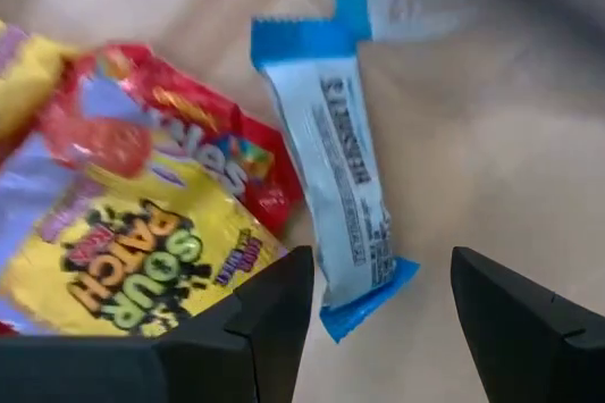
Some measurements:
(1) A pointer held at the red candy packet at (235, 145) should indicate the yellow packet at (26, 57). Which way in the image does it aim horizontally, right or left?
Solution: left
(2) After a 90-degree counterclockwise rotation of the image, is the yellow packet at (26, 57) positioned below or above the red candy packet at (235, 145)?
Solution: below
